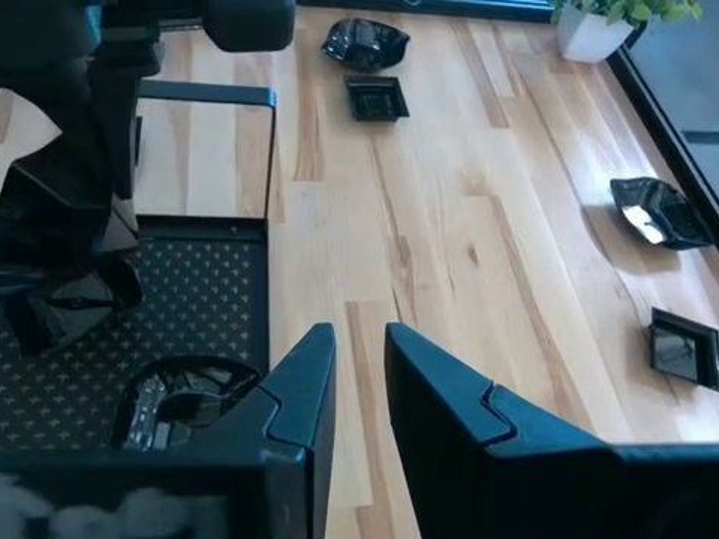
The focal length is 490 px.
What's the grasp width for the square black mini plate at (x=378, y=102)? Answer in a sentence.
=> The span of the square black mini plate at (x=378, y=102) from edge to edge is 5.7 cm.
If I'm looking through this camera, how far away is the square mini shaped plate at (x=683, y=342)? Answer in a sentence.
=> The photo places the square mini shaped plate at (x=683, y=342) at a depth of 43.6 cm.
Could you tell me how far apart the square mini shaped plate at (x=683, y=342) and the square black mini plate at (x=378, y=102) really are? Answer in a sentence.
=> Taking depth into account, the square mini shaped plate at (x=683, y=342) and the square black mini plate at (x=378, y=102) are 37.4 cm apart.
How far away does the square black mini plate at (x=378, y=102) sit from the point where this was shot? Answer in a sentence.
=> The distance between the lens and the square black mini plate at (x=378, y=102) is 52.6 cm.
